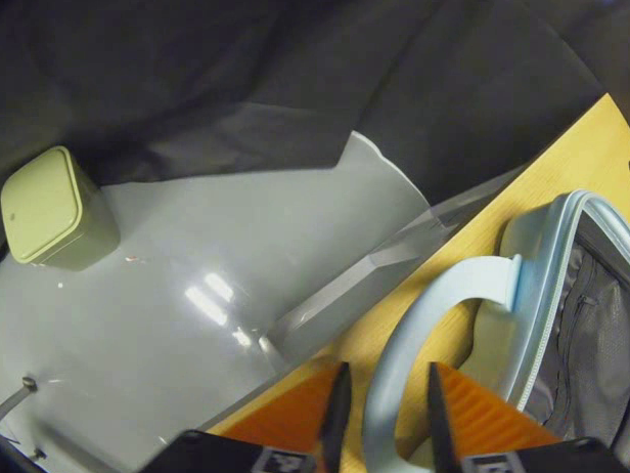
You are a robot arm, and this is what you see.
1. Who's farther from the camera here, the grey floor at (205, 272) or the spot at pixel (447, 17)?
grey floor at (205, 272)
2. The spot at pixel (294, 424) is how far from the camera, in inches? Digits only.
3.5
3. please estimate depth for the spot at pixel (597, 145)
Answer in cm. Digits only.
29.6
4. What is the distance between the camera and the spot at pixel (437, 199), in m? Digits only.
0.970
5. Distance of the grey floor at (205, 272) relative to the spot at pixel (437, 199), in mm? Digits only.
726
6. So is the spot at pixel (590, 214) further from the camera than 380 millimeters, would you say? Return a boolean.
false
